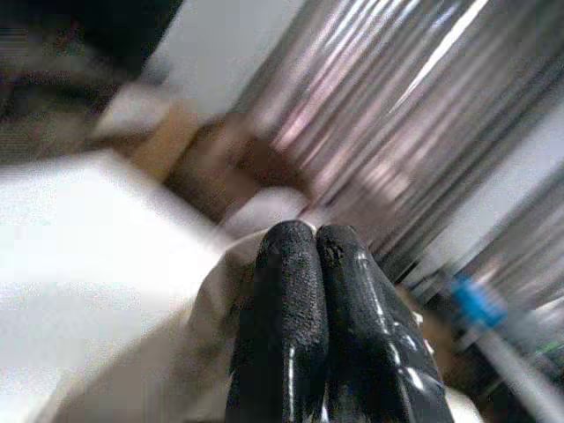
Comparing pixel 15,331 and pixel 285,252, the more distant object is pixel 15,331.
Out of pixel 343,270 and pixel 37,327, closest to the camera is pixel 343,270.
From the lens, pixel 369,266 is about 7.3 cm away.
